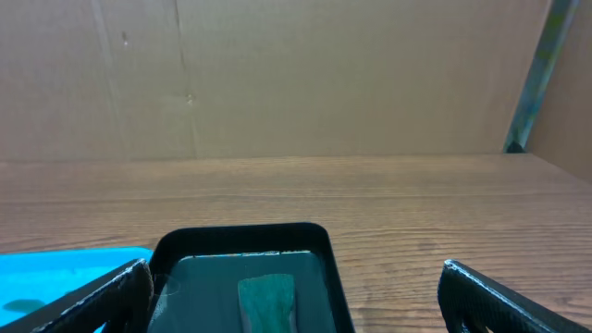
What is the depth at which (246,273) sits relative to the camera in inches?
13.28

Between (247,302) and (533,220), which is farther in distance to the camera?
(533,220)

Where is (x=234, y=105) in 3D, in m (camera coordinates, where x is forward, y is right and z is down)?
(0.594, -0.116, -0.117)

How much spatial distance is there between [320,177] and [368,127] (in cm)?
16.2

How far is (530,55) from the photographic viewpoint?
1.913 ft

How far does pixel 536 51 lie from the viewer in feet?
1.962

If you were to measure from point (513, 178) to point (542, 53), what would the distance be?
27.1 centimetres

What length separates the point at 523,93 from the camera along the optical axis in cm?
63.4

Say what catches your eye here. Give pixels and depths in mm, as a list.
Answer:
- sponge (268, 301): 269 mm
- black tray (246, 234): 355 mm

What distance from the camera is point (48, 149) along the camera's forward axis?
612 millimetres

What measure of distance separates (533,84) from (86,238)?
860mm

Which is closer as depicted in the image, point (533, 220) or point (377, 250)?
point (377, 250)

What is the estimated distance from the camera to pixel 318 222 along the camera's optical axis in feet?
1.408

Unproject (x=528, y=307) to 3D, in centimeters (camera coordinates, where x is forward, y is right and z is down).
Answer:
(6.4, 5.1, 3.1)

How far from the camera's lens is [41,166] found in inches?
23.66

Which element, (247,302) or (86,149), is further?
(86,149)

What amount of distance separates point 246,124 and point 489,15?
1.641ft

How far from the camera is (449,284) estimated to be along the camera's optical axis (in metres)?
0.089
